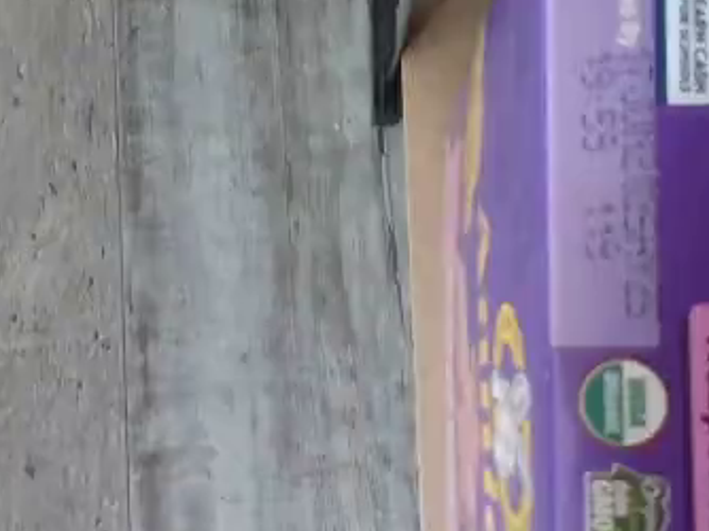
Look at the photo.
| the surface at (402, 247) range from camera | 16.6 inches |
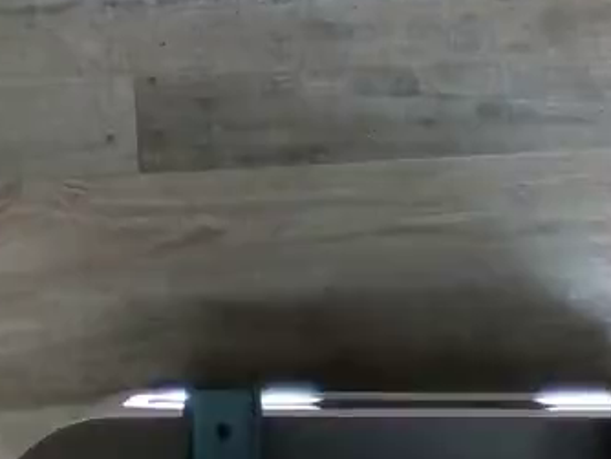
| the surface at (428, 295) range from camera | 37.2 inches |
